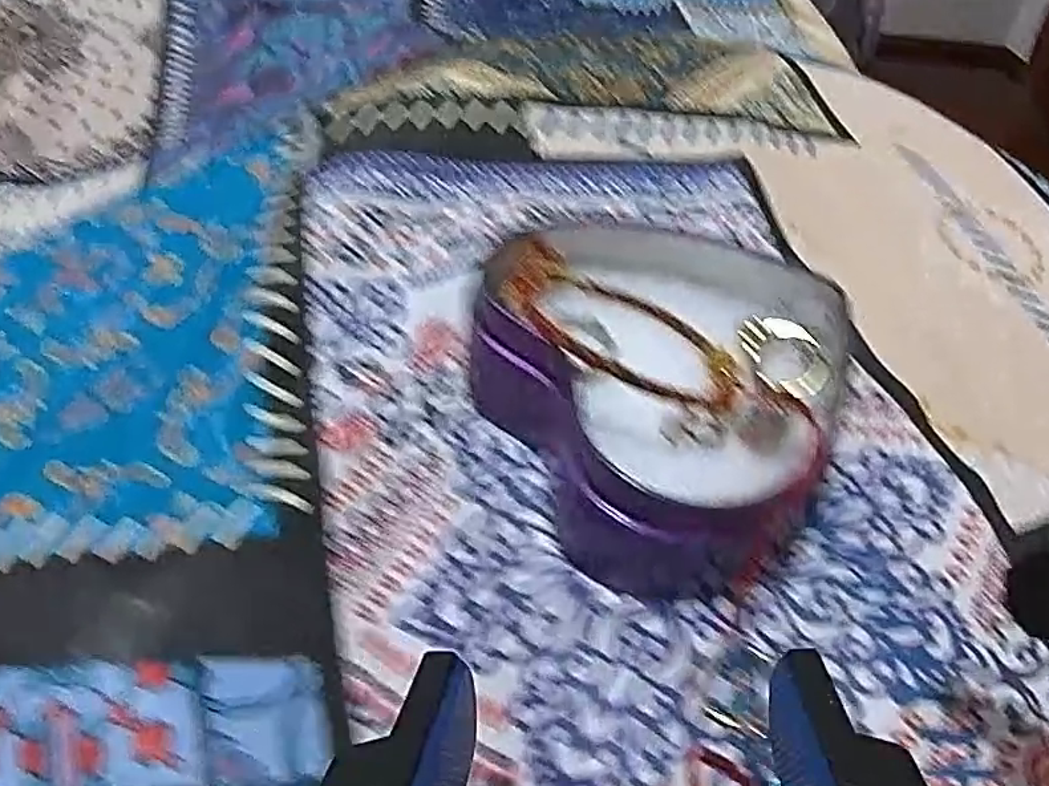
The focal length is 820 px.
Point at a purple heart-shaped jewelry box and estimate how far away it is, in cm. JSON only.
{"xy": [664, 464], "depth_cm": 18.0}
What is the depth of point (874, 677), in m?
0.174
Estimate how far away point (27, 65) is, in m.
0.398
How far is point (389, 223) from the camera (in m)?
0.251
